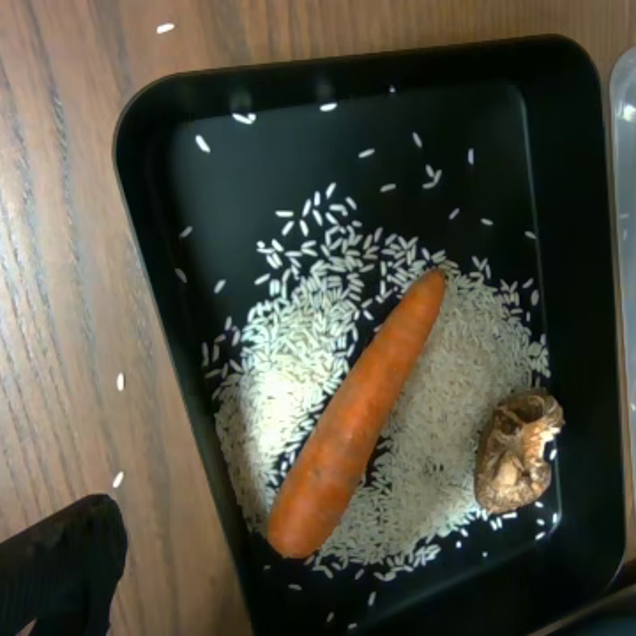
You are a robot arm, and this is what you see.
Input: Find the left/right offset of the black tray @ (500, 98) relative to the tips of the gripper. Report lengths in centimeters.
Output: 4.7 centimeters right
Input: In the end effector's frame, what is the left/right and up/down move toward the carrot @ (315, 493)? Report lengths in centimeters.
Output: 3.3 centimeters left; 9.5 centimeters down
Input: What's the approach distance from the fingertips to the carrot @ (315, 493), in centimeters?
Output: 10.8 centimeters
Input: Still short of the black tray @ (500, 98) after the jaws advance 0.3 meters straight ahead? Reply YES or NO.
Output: NO
